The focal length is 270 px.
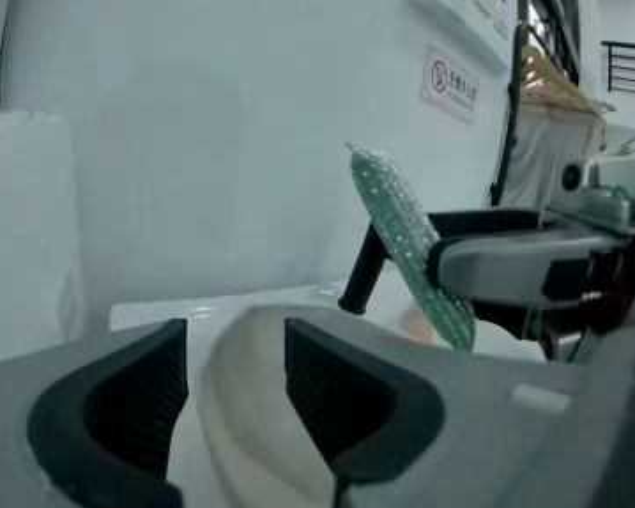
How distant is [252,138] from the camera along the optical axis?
0.313m

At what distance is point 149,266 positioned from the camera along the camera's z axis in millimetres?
304

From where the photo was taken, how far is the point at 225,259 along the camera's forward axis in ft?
1.204

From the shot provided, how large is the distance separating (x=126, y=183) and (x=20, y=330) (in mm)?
199

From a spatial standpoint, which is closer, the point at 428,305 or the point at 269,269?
the point at 428,305

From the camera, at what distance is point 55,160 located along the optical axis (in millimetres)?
147

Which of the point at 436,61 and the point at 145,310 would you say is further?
the point at 436,61

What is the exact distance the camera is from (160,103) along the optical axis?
0.225 meters

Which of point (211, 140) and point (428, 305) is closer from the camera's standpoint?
point (428, 305)

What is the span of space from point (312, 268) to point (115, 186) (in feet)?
1.098

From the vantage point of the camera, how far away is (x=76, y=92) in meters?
0.163

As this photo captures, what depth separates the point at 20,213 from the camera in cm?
9.9

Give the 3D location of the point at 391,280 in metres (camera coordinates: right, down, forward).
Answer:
(0.152, 0.056, 0.576)

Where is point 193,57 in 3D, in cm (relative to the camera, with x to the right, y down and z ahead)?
(-12.9, -21.9, 22.3)

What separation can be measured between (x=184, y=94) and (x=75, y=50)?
133 mm

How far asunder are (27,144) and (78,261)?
0.180 metres

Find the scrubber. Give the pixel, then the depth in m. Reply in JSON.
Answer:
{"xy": [397, 241], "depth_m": 0.131}

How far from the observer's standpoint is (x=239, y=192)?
0.334 m
